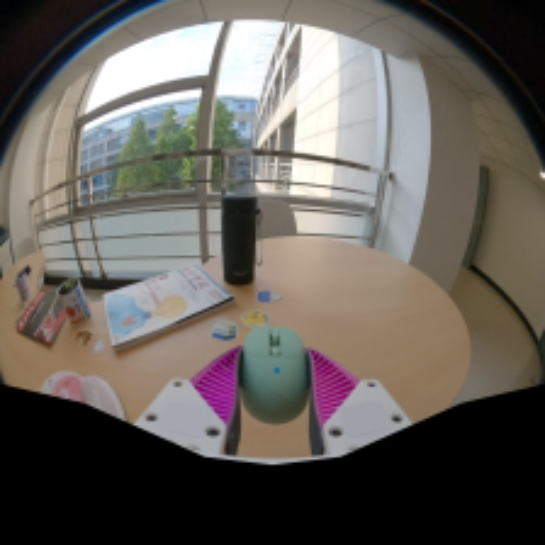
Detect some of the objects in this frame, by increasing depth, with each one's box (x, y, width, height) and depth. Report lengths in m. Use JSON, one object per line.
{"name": "white book", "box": [102, 265, 132, 85], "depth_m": 0.376}
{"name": "small sticker", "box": [212, 321, 26, 20], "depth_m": 0.385}
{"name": "small sticker", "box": [241, 309, 27, 19], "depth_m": 0.416}
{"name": "black bottle", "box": [221, 195, 37, 90], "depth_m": 0.452}
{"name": "small sticker", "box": [258, 290, 24, 12], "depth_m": 0.495}
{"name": "white chair", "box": [258, 197, 39, 41], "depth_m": 1.258}

